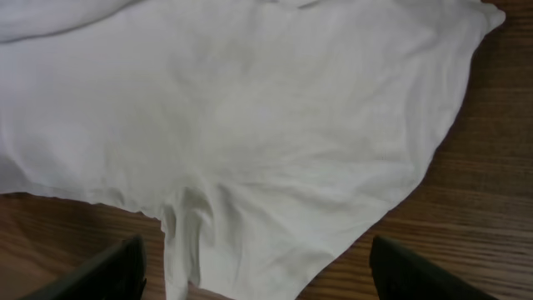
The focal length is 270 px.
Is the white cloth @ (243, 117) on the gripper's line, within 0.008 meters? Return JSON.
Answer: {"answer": false}
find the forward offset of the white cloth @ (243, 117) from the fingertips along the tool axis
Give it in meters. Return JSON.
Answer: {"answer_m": 0.149}
